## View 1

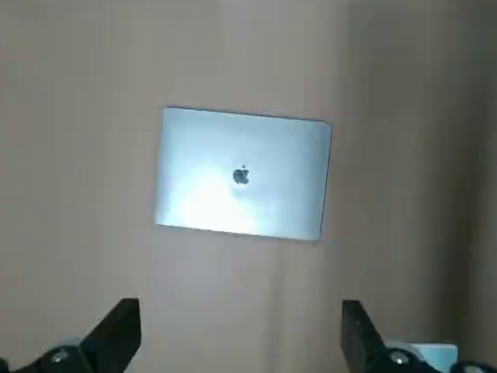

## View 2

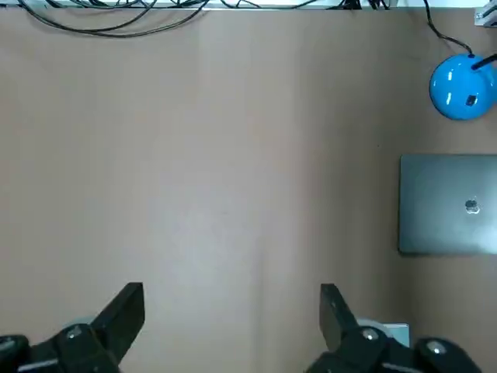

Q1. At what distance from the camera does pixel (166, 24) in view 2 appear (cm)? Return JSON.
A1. {"result_cm": 67.7}

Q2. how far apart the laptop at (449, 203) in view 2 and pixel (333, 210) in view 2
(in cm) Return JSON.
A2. {"result_cm": 25.4}

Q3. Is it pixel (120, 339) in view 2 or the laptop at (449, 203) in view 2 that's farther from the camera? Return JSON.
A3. {"result": "laptop at (449, 203) in view 2"}

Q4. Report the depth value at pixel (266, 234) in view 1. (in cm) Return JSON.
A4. {"result_cm": 63.4}

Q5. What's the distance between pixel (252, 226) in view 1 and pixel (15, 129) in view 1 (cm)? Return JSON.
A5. {"result_cm": 47.9}

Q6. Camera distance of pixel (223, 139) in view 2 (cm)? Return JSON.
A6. {"result_cm": 67.5}

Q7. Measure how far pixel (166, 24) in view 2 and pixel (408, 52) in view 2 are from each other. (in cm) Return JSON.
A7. {"result_cm": 54.4}

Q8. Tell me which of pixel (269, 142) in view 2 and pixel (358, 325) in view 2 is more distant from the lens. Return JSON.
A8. {"result": "pixel (269, 142) in view 2"}

